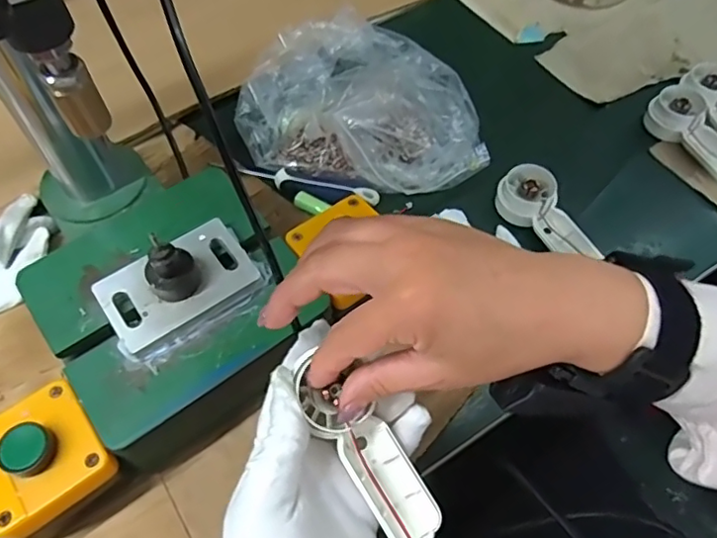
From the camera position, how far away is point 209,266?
380 millimetres

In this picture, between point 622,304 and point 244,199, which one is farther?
point 244,199

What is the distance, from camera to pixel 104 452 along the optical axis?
333mm

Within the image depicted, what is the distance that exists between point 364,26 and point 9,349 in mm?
401

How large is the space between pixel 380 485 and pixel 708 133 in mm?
435

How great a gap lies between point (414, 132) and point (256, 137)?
5.55 inches

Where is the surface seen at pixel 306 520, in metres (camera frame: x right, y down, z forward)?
(-0.024, 0.116, 0.263)

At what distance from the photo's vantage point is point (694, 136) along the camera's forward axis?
512 millimetres

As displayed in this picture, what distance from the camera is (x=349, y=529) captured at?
0.285 metres

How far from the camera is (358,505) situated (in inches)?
11.65

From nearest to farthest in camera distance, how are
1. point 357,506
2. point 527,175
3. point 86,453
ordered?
point 357,506 < point 86,453 < point 527,175

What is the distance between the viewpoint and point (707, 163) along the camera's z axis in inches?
19.65

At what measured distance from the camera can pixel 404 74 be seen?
518mm

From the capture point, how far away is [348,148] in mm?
466

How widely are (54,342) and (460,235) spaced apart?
27.2cm

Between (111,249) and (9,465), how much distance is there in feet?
0.494

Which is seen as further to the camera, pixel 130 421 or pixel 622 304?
pixel 130 421

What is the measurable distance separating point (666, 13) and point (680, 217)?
0.254 m

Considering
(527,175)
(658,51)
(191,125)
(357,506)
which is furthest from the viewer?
(658,51)

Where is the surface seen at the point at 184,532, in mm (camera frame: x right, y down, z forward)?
(-111, 167, 363)

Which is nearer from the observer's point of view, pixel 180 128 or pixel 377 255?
pixel 377 255

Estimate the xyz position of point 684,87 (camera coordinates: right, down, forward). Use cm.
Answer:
(30.0, -16.7, 53.0)

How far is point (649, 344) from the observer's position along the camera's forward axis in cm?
25.2
